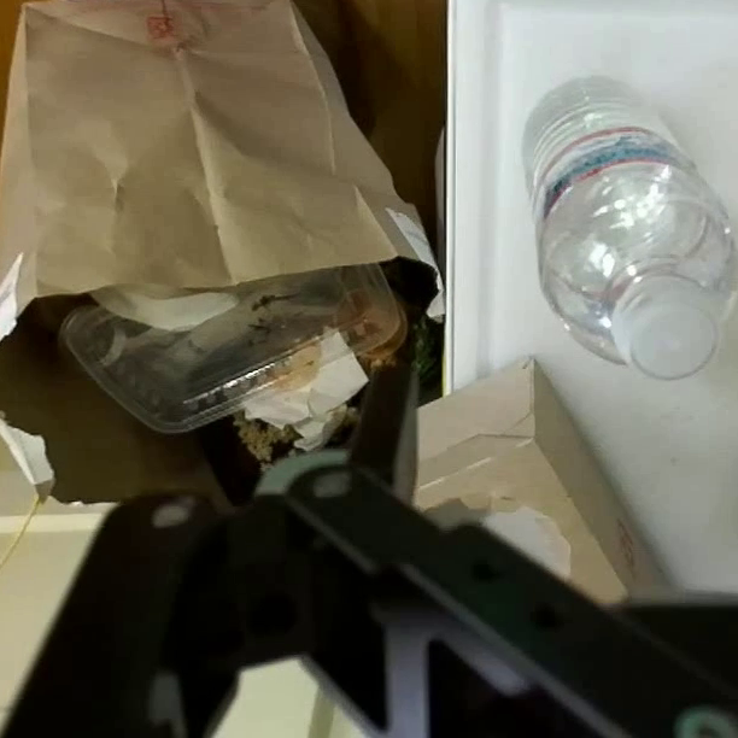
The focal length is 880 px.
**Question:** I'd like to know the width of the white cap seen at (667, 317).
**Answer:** about 1.1 in

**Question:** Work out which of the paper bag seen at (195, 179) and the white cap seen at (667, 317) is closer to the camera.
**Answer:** the white cap

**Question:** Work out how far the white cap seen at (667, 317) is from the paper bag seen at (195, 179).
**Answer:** about 17.4 in

